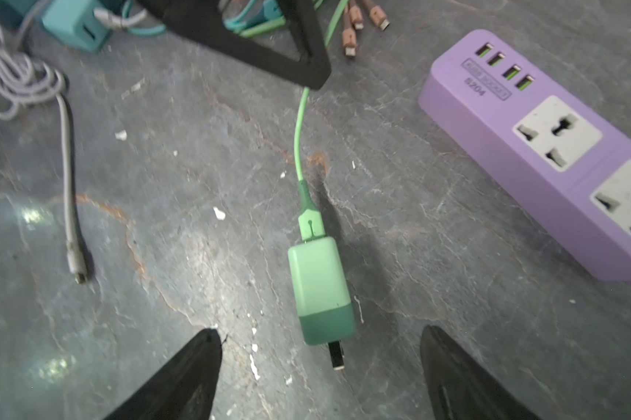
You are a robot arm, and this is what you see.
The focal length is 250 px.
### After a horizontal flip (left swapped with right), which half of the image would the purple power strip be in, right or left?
left

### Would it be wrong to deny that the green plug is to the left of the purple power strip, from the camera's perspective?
yes

